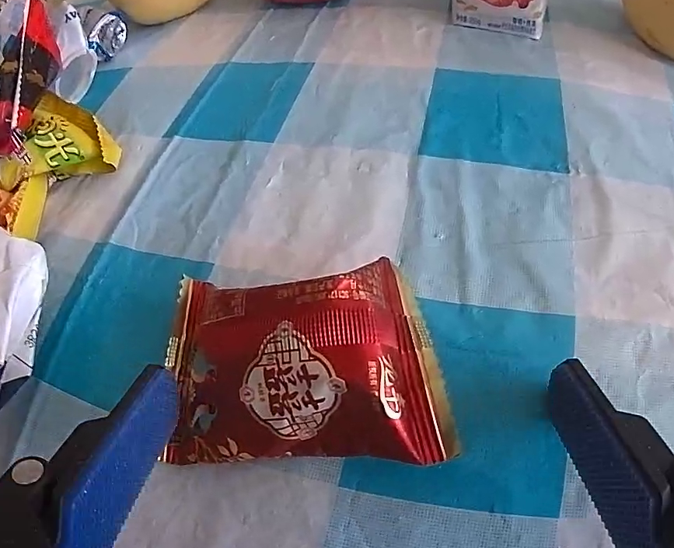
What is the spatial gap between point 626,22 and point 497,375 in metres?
0.215

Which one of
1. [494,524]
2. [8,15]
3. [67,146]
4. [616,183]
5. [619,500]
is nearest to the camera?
[619,500]

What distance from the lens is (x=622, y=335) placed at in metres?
0.118

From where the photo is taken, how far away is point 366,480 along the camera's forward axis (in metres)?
0.110

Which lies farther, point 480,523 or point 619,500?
point 480,523

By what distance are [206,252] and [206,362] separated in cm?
5.1

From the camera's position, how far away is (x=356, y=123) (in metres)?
0.179

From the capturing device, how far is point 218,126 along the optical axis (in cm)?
19.1

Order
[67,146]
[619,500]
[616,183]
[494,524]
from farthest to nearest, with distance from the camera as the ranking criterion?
[67,146], [616,183], [494,524], [619,500]

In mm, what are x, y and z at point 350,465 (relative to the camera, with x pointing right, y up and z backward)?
(3, -48, -113)

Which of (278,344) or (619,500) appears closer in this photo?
(619,500)

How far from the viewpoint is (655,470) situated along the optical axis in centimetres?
6.4

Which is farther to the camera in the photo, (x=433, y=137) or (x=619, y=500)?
(x=433, y=137)

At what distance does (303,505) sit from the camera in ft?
0.358

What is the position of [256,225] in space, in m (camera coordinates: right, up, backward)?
(-0.027, 0.016, -0.159)

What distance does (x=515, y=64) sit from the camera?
0.188m

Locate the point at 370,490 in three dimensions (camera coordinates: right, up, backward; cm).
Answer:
(0.7, -5.3, -10.9)

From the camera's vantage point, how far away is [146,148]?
19.1 cm

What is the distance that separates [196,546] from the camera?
106 millimetres

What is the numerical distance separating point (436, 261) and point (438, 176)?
0.034m

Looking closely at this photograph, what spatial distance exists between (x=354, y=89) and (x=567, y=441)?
158 millimetres

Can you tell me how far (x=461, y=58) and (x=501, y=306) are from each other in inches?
4.91

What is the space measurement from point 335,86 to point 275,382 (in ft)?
0.452
